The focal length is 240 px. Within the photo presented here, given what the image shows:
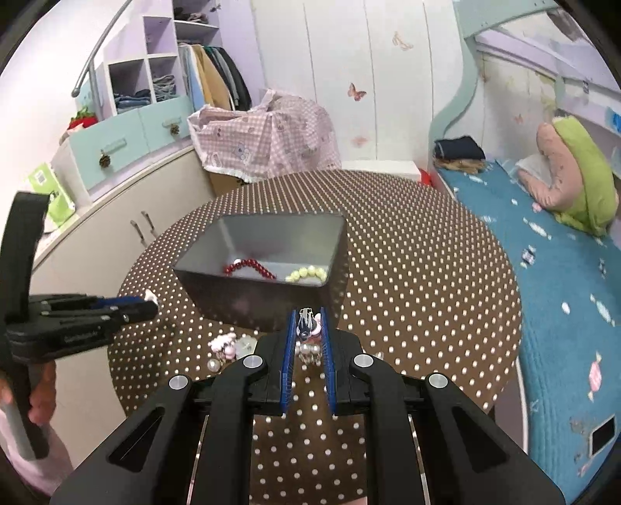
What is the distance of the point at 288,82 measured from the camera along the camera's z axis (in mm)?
1356

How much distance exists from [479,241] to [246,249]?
30.9 centimetres

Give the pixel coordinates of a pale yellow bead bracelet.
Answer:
(307,273)

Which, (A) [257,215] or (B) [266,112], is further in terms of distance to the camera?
(B) [266,112]

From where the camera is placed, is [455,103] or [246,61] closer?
[455,103]

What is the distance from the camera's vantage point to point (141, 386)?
0.169 metres

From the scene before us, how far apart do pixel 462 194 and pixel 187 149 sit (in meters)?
1.384

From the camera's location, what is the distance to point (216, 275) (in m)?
0.178

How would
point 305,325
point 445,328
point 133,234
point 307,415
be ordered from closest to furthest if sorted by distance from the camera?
point 305,325 → point 307,415 → point 445,328 → point 133,234

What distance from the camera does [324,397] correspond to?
0.157 m

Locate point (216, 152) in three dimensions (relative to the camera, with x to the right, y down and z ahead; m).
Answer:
(-0.440, -0.522, 1.036)

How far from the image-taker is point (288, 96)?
4.387ft

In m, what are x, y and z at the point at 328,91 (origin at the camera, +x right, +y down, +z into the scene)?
(0.152, -1.151, 1.354)

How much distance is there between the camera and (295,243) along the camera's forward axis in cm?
26.0

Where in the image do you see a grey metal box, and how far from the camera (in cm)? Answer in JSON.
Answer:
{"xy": [248, 299], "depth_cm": 18.6}

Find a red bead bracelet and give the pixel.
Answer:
[250, 267]

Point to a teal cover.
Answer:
(563, 311)

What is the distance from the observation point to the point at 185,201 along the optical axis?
1.033 m

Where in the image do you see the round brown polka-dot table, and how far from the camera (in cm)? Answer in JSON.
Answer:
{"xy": [427, 280], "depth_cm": 23.0}

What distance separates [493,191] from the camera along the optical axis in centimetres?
96.2

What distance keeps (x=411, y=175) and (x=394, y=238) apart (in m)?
1.248

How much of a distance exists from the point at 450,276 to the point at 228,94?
1536 mm
